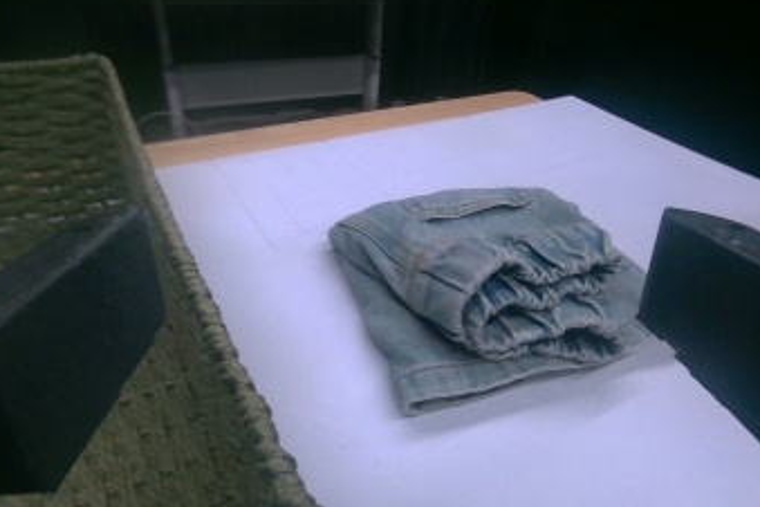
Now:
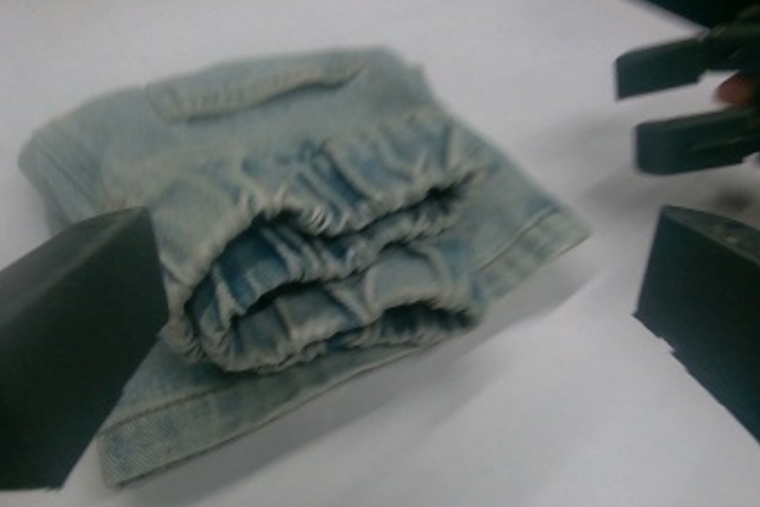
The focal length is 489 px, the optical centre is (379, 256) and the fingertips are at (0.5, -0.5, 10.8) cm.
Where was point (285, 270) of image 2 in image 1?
[515, 295]
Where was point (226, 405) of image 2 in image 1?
[469, 374]
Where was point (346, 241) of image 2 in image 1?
[541, 289]
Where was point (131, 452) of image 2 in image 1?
[422, 386]
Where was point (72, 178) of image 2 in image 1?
[378, 244]
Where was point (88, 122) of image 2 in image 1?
[380, 216]
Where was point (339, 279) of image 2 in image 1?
[537, 310]
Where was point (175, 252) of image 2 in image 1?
[461, 277]
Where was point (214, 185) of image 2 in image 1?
[479, 247]
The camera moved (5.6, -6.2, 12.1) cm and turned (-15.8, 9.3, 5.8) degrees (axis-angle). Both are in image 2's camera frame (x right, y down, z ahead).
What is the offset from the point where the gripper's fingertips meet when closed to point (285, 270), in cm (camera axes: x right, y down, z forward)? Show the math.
Match in image 1: (515, 295)
Lens distortion: small
With the camera's turn undone = (515, 295) rotated by (15.8, -9.3, -5.8) degrees = (430, 150)
Parallax in x = 430 - 285 = 145 px
Pixels from centre = 430 - 379 = 51 px
Depth = (focal length * move right - pixels from centre * move ahead) / parallax = (489 * 5.6 - 51 * 12.1) / 145 = (2738.4 - 617.1) / 145 = 2121.3 / 145 = 14.6 cm
Right of the camera = (x - centre x) * depth / focal length = (285 - 379) * 14.6 / 489 = -2.8 cm
Down from the camera = (y - centre y) * depth / focal length = (270 - 256) * 14.6 / 489 = 0.4 cm
From the fingertips = (right, down, depth) - fingertips = (-2.8, 0.4, 14.6) - (0.5, -0.5, 10.8) = (-3.3, 0.9, 3.8) cm
Between the fingers? no
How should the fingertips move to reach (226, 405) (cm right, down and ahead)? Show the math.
Match in image 1: (469, 374)
Lens distortion: small
With the camera's turn undone = (469, 374) rotated by (15.8, -9.3, -5.8) degrees = (391, 231)
Parallax in y = 231 - 405 = -174 px
Pixels from centre = 231 - 256 = -25 px
Depth = (focal length * move down - pixels from centre * move ahead) / parallax = (489 * (-6.2) - (-25) * 12.1) / (-174) = (-3031.8 - (-302.5)) / (-174) = -2729.3 / (-174) = 15.7 cm
Right of the camera = (x - centre x) * depth / focal length = (226 - 379) * 15.7 / 489 = -4.9 cm
Down from the camera = (y - centre y) * depth / focal length = (405 - 256) * 15.7 / 489 = 4.8 cm
From the fingertips = (right, down, depth) - fingertips = (-4.9, 4.8, 15.7) - (0.5, -0.5, 10.8) = (-5.4, 5.3, 4.9) cm
Between the fingers? no
